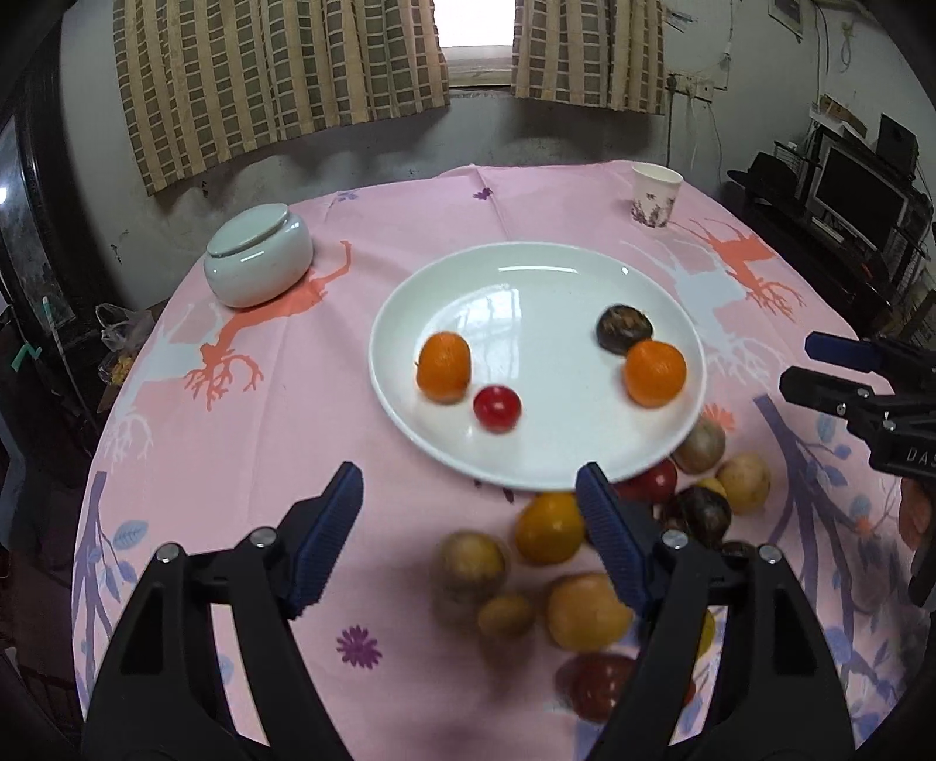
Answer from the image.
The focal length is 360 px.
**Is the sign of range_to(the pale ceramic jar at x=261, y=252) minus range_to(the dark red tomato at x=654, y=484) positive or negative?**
Positive.

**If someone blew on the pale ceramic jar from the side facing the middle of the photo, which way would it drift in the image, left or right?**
Left.

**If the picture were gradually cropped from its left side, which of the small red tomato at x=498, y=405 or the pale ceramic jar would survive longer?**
The small red tomato.

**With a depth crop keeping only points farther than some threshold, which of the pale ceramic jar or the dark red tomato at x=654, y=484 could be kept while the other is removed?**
The pale ceramic jar.

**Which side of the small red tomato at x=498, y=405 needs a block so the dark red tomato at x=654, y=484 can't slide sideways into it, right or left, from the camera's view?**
Right.

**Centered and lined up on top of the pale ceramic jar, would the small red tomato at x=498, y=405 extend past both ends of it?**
No.

